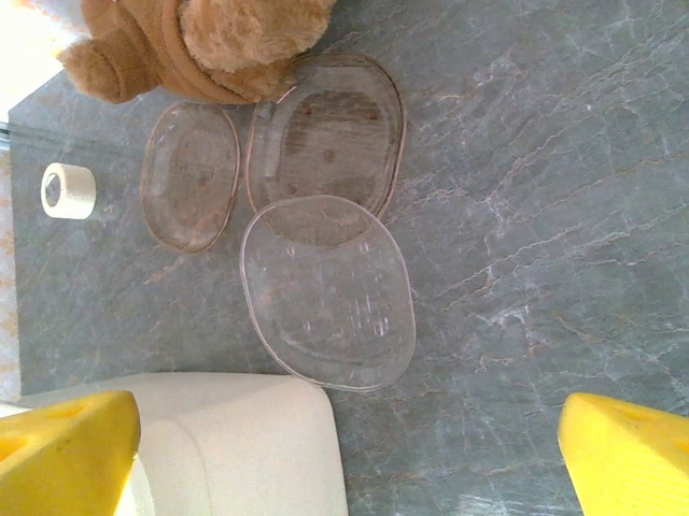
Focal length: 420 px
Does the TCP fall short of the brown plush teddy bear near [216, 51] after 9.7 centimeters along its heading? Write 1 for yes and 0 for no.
1
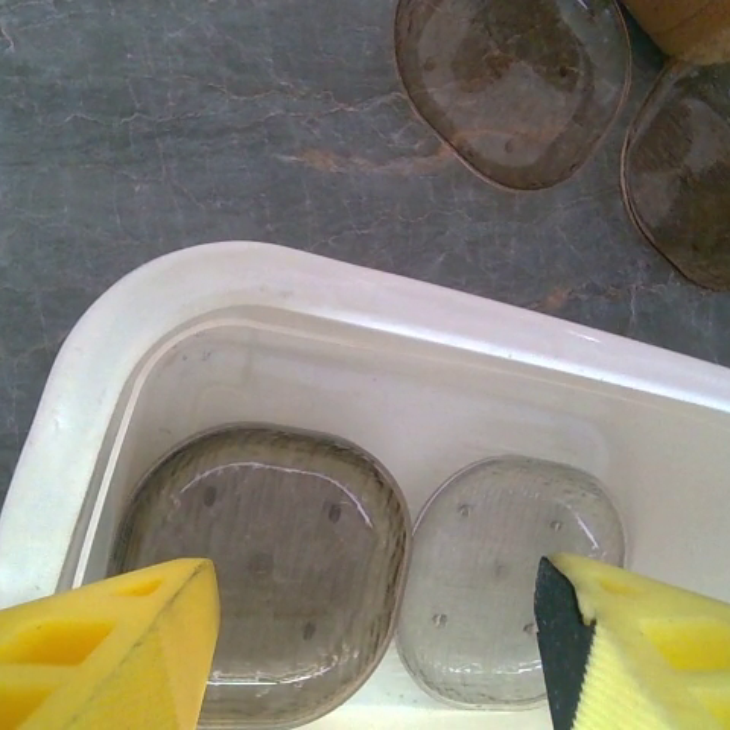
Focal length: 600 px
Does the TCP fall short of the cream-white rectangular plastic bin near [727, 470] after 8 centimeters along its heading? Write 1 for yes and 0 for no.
1
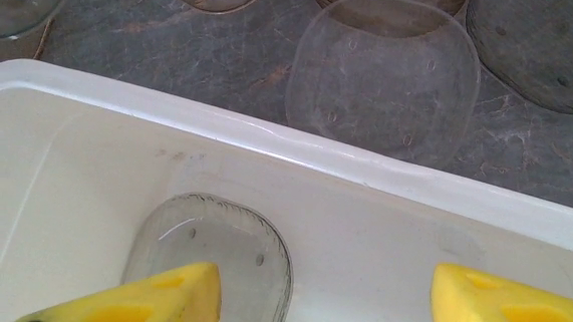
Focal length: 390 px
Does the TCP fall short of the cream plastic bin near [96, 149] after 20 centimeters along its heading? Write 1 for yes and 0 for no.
0
